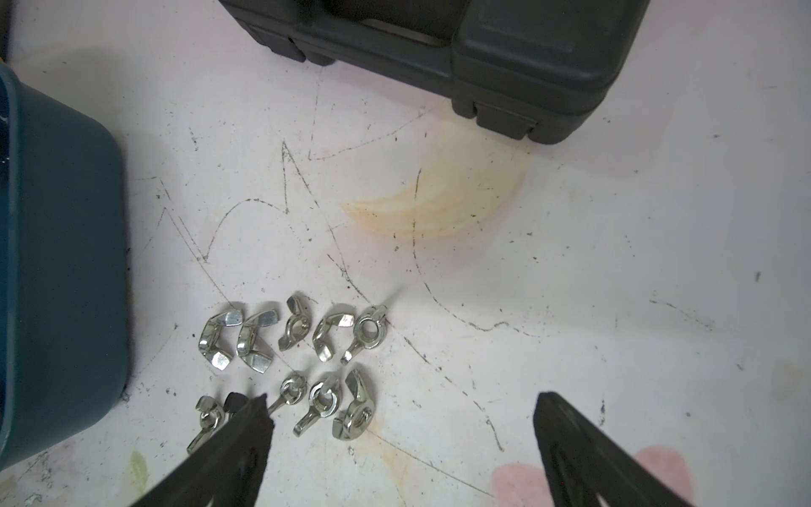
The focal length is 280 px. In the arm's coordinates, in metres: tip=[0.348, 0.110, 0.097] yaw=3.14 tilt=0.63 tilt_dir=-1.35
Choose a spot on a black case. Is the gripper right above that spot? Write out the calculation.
Black case: at (525, 62)
Spot straight below the gripper: (424, 358)
Offset right in the image ≈ 0.049 m
Offset up in the image ≈ 0.125 m
Image right, in the arm's axes = (cos(yaw), sin(yaw)) = (cos(3.14), sin(3.14)) = (-1.000, 0.002)
Image up, in the arm's axes = (-sin(yaw), cos(yaw)) = (-0.002, -1.000)
Move = offset right · image right + offset up · image up = 0.049 · (-1.000, 0.002) + 0.125 · (-0.002, -1.000) = (-0.049, -0.125) m
New position = tip + move = (0.348, 0.110) + (-0.049, -0.125) = (0.299, -0.015) m
Length of the move = √((-0.049)² + (-0.125)²) = 0.134 m
Lined up (within 0.02 m)? 0.134 ≥ 0.02, so no
